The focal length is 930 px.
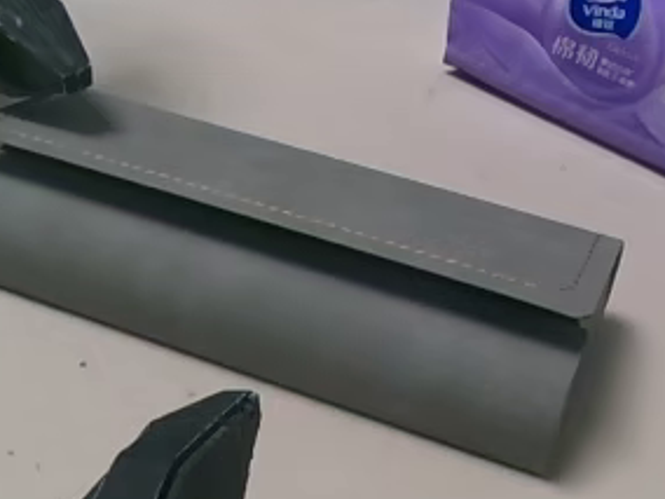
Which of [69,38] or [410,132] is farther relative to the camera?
[410,132]

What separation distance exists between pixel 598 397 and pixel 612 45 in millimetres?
128

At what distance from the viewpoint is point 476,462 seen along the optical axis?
191 millimetres

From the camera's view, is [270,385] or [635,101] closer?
[270,385]

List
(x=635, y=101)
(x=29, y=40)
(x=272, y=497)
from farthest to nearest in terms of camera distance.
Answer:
(x=635, y=101)
(x=29, y=40)
(x=272, y=497)

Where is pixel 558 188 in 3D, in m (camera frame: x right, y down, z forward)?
(0.070, -0.019, 0.284)

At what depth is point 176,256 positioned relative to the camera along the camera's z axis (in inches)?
8.19

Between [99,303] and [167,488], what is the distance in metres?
0.13

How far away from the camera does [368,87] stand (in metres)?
0.33

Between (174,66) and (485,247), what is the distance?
17.3 centimetres

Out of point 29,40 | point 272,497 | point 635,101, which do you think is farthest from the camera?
point 635,101

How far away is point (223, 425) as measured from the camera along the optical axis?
0.11 meters

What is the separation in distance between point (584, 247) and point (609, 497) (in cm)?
5.7

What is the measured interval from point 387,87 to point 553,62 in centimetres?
6.0

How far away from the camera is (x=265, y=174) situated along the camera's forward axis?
221 millimetres

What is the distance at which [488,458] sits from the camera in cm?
19.1

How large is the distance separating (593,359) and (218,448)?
13.5 centimetres

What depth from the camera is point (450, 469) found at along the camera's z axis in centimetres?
18.9

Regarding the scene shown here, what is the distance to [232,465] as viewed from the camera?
0.11 m

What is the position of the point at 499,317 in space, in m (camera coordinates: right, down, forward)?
(0.035, 0.014, 0.188)

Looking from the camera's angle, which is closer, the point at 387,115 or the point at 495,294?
the point at 495,294

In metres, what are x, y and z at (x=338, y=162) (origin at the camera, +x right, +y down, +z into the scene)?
(0.002, -0.021, 0.231)

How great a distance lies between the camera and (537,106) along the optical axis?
0.32m
